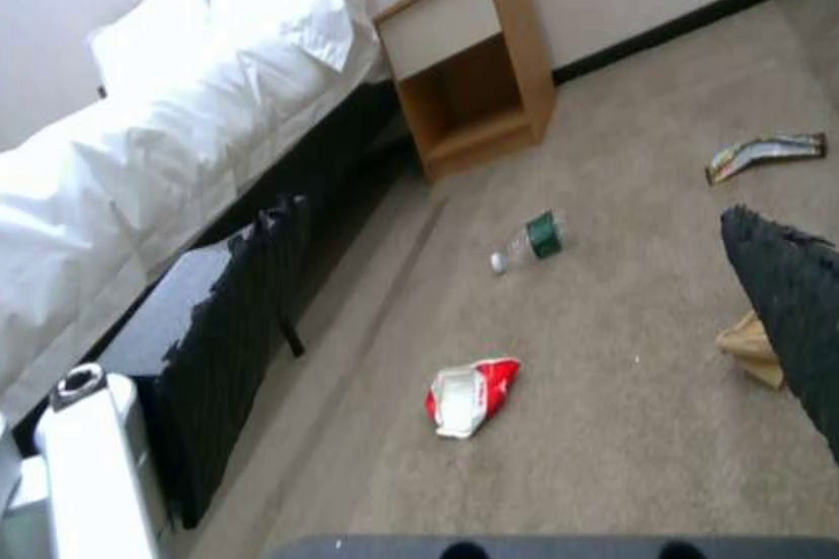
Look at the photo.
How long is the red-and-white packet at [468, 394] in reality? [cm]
14.1 cm

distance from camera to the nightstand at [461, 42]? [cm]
144.9 cm

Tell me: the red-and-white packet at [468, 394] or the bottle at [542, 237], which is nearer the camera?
the red-and-white packet

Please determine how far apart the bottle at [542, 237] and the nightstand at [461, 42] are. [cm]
62.8 cm

